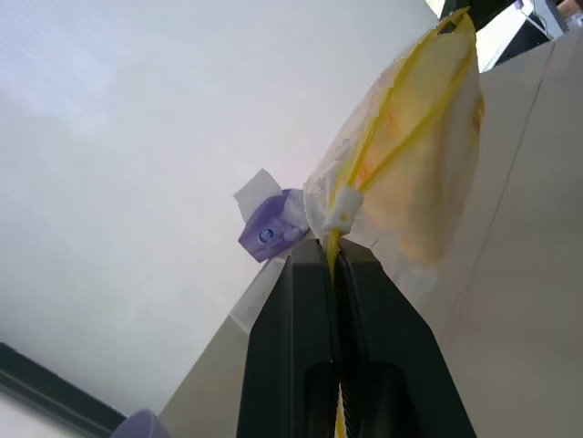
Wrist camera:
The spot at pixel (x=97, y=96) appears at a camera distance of 29.7 in.
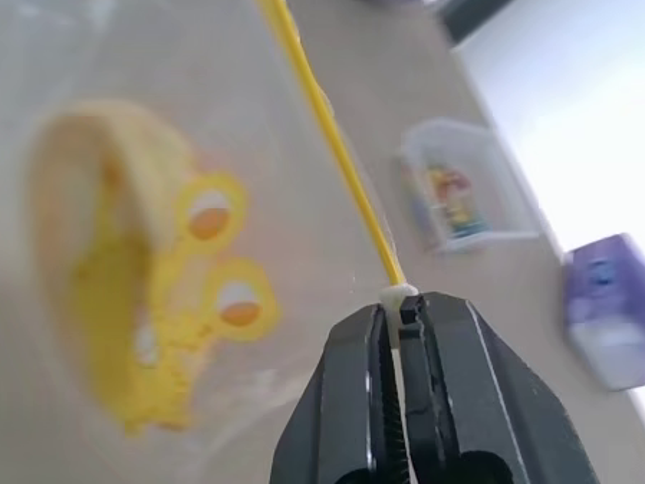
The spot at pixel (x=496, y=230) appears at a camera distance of 19.6 in.
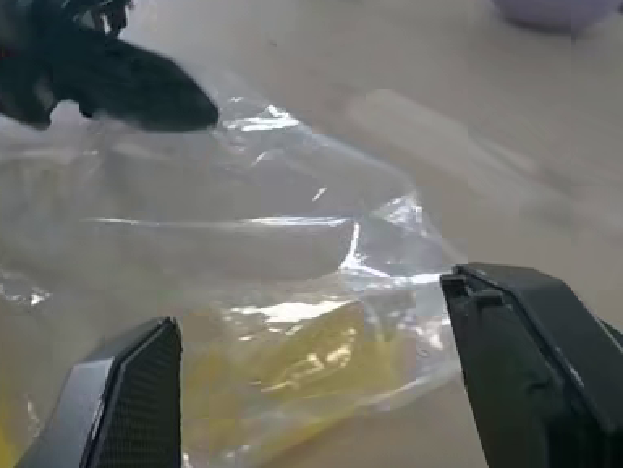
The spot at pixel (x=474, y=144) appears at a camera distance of 15.6 in.
